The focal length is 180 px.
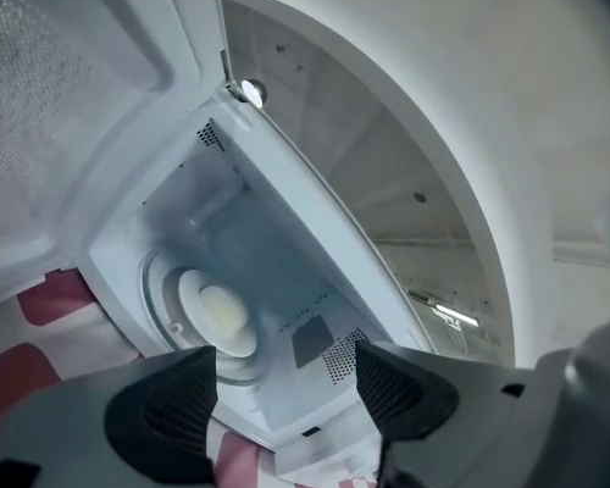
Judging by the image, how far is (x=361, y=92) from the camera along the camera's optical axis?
219.3 cm

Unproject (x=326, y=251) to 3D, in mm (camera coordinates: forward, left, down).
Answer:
(150, -17, 6)

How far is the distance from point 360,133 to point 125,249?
339.6 centimetres

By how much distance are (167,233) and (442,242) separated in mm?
3648

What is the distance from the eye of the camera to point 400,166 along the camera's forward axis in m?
2.656

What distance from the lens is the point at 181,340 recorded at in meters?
0.155

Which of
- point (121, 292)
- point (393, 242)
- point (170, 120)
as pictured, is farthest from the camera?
point (393, 242)

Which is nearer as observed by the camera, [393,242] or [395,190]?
[395,190]

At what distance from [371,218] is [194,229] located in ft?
13.566

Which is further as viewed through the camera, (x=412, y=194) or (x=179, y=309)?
(x=412, y=194)

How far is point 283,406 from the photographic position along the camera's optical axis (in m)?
0.176

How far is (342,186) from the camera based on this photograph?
4.063 meters

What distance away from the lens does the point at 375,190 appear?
341.2cm

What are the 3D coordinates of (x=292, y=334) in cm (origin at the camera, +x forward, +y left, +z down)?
(33.0, 2.2, 17.5)

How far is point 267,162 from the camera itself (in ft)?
0.453

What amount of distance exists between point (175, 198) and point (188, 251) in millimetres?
121

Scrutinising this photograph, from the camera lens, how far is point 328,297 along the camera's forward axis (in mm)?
373

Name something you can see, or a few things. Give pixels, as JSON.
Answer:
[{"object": "round glass turntable", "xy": [155, 304]}]
